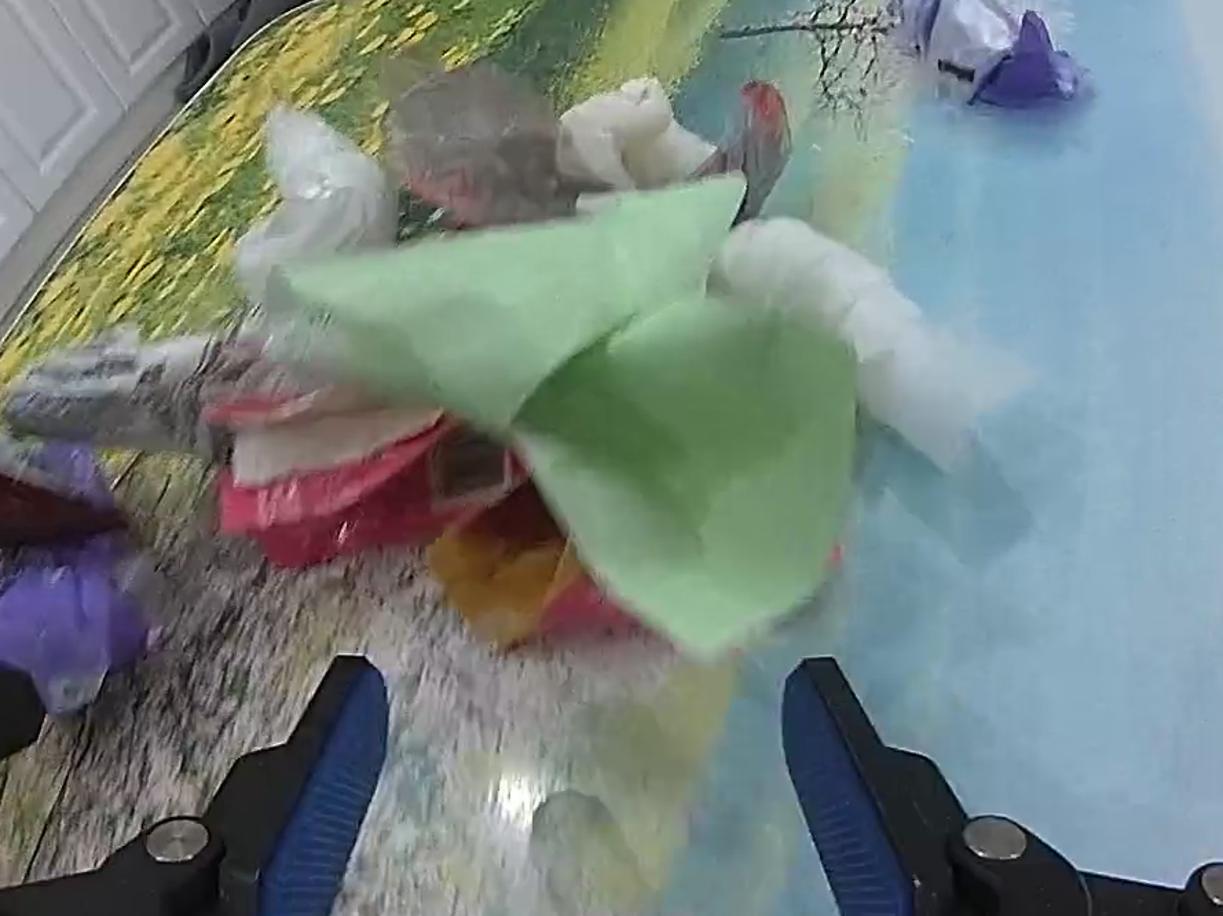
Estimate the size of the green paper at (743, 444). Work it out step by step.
Actual size ≈ 4.9 cm
Opposite edges: (578, 554), (855, 370)
Apparent size = √((855 − 578)² + (554 − 370)²) = 333 px
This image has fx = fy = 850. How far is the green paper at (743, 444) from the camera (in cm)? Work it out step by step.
Depth = focal length × actual size ÷ apparent size = 850 × 4.9 ÷ 333 = 12.5 cm
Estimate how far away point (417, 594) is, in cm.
17.7
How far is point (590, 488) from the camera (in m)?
0.125
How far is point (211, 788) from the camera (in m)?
0.165
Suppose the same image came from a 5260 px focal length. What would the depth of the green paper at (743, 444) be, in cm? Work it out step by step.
Depth = focal length × actual size ÷ apparent size = 5260 × 4.9 ÷ 333 = 77.4 cm
